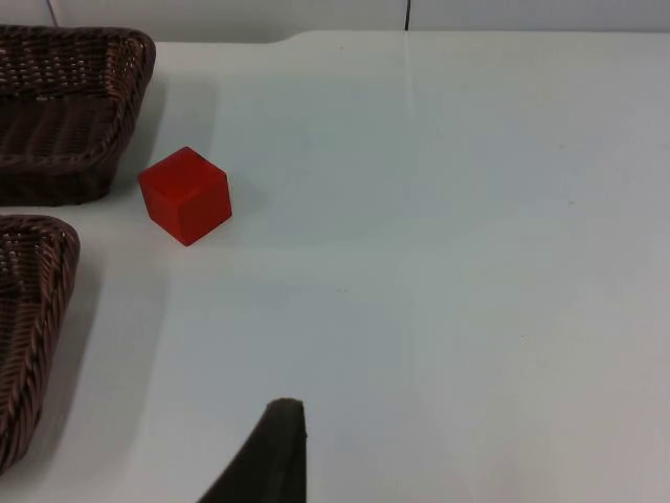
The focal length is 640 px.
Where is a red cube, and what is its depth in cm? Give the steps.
Pixel: (186, 195)
Opposite edges: (166, 158), (209, 232)
Apparent size = sqrt((209 - 166)^2 + (232 - 158)^2) = 86 px
Real size ≈ 6.7 cm
Depth = focal length * real size / apparent size = 640 * 6.7 / 86 = 49.9 cm
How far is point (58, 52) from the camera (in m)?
0.60
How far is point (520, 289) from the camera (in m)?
0.49
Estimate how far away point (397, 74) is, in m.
0.67
